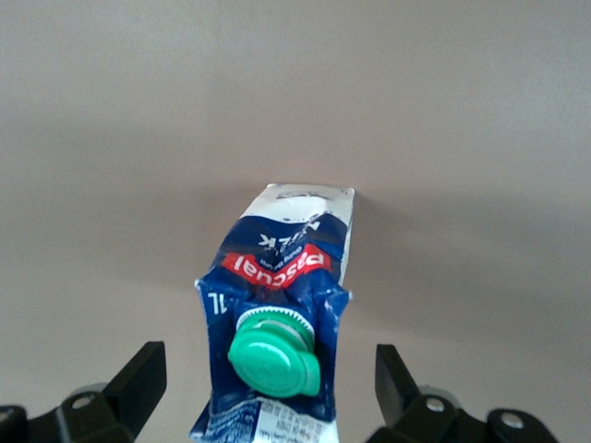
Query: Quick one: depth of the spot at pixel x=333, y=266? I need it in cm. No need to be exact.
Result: 15 cm
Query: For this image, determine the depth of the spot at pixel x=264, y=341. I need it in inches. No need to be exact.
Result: 5 in
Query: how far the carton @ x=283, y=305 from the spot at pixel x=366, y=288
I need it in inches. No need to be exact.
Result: 8 in
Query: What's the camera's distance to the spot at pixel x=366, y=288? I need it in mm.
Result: 324 mm
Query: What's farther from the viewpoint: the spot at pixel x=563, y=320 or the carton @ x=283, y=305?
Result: the spot at pixel x=563, y=320
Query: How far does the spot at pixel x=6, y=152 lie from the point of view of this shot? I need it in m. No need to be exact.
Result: 0.33 m
